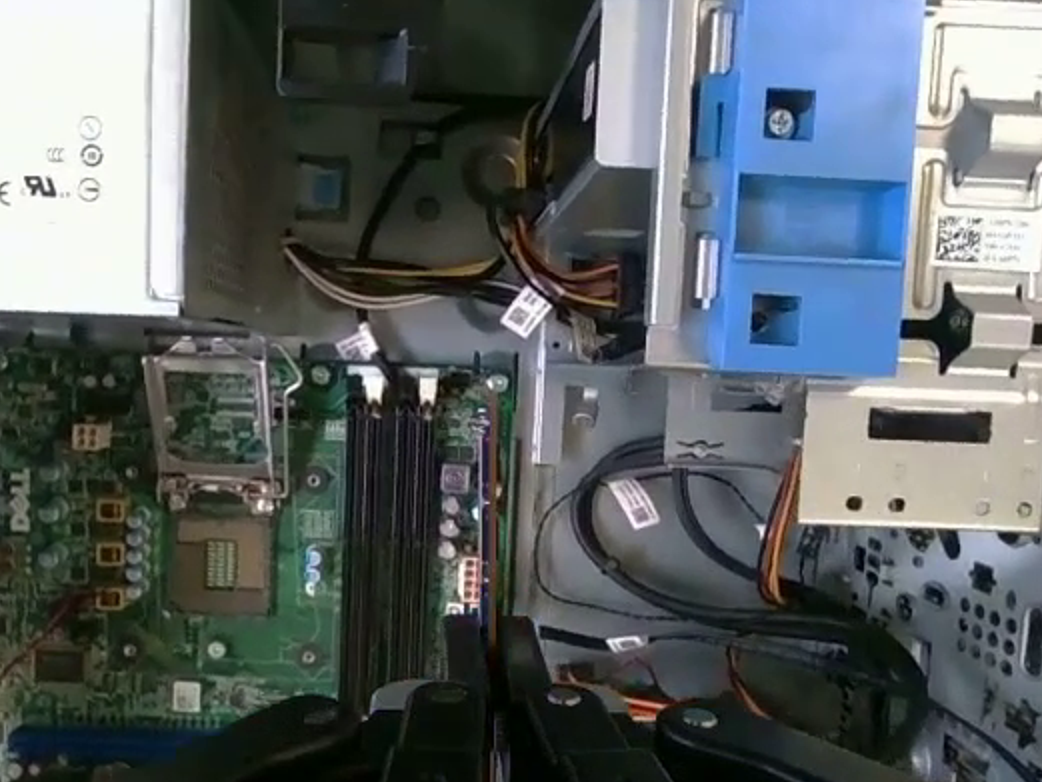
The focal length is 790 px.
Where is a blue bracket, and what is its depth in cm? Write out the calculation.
Location: (813, 175)
Edges: (700, 172), (909, 186)
Apparent size = √((909 - 700)² + (186 - 172)²) = 209 px
True size ≈ 4.4 cm
Distance from the camera = focal length · true size / apparent size = 790 · 4.4 / 209 = 16.6 cm
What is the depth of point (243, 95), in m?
0.225
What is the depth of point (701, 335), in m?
0.177
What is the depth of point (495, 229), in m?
0.267
